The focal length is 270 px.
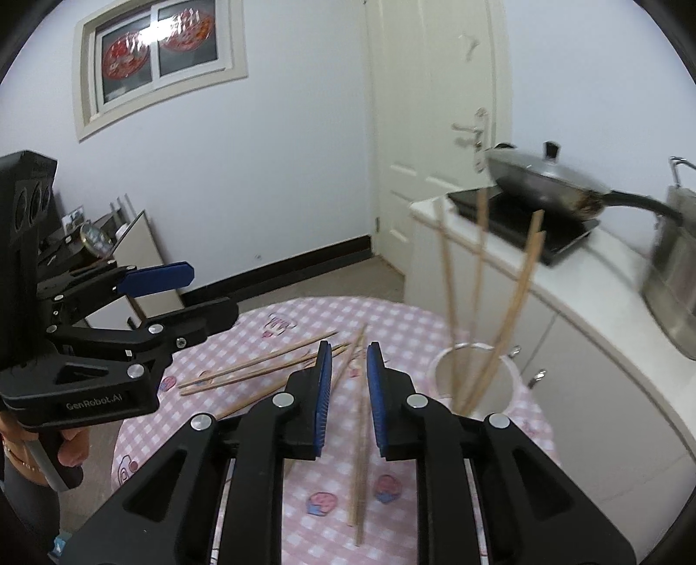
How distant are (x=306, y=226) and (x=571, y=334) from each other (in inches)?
62.01

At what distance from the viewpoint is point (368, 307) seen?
42.9 cm

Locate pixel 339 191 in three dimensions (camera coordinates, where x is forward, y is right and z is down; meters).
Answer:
(1.647, -0.041, -0.586)

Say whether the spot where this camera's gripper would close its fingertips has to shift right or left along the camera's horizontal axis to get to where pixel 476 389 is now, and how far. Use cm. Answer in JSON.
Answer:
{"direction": "right", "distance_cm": 11.8}

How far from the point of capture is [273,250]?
5.495ft

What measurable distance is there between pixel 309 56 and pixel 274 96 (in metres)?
0.32

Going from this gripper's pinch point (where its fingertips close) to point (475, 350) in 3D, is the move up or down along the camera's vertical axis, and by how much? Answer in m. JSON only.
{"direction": "down", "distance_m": 0.023}

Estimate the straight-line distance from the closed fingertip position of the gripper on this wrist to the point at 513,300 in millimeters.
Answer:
160

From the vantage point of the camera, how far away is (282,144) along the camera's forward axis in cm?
134.5

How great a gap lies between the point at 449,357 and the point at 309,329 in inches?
9.14

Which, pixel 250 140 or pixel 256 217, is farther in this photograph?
pixel 256 217

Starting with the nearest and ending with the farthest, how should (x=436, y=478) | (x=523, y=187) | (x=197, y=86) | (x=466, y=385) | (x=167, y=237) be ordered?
(x=436, y=478) < (x=466, y=385) < (x=523, y=187) < (x=197, y=86) < (x=167, y=237)

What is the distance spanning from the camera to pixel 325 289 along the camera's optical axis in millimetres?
1635

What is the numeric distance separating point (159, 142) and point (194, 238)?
0.62m

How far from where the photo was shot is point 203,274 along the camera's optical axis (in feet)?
5.05

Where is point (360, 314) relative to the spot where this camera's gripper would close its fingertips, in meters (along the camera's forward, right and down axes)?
(0.289, 0.021, 0.011)

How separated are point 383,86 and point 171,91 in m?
1.15

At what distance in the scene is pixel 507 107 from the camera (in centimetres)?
63.3

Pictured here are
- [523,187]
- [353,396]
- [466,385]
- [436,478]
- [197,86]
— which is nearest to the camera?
[436,478]

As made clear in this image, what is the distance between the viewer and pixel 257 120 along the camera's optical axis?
3.975 feet

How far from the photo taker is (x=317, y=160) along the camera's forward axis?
1474 mm

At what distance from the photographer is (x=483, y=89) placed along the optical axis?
68.1 cm

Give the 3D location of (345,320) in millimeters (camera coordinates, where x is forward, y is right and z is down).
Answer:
(411, -2, 56)

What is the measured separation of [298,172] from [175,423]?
147.0 cm

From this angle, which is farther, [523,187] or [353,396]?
[523,187]

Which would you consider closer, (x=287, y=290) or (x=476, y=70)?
(x=476, y=70)

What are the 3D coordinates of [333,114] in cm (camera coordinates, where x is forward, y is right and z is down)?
(135.0, -7.6, -99.4)
